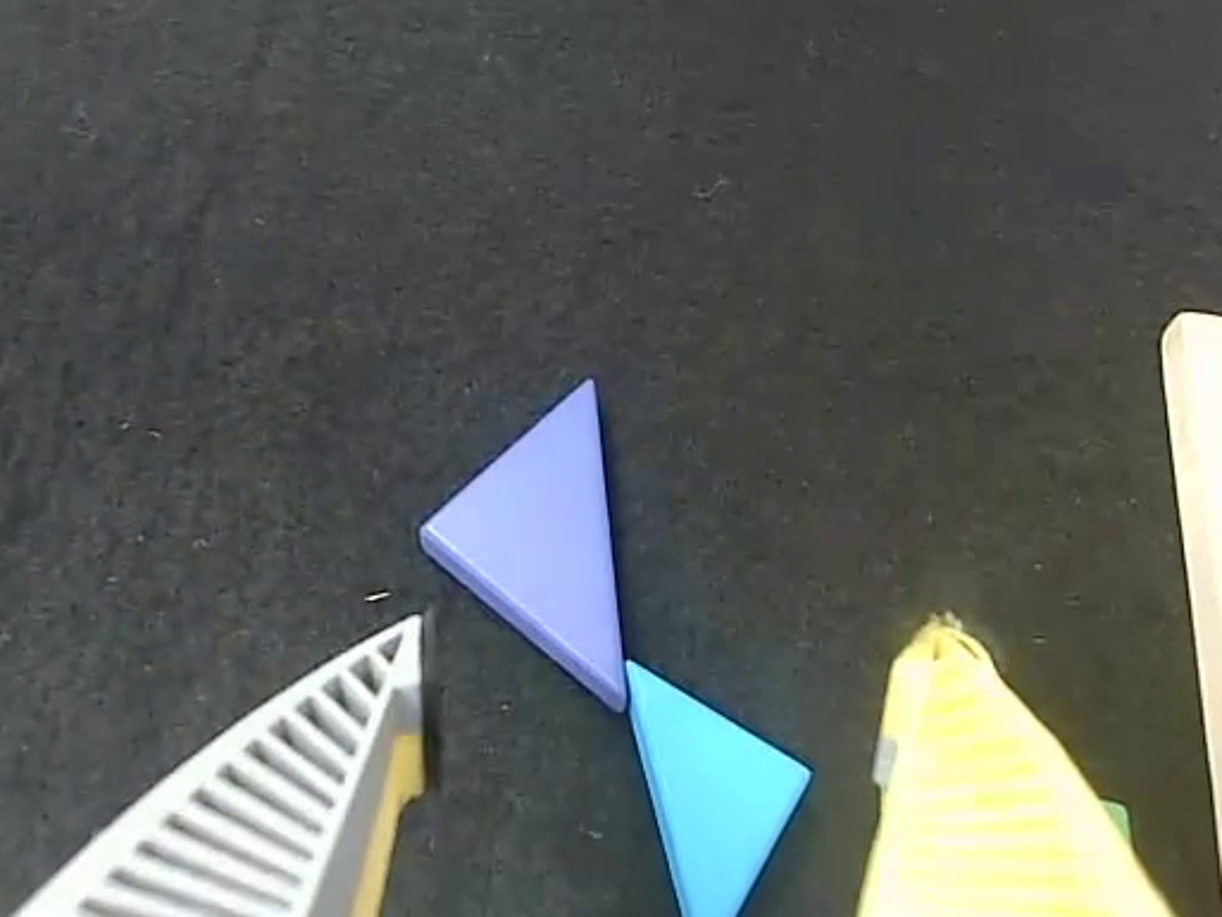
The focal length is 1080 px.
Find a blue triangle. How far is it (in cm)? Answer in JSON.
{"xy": [713, 801], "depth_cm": 17.2}
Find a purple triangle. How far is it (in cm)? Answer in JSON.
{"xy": [553, 546], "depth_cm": 19.5}
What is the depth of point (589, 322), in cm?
23.0
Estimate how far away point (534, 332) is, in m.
0.23
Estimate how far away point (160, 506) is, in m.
0.21
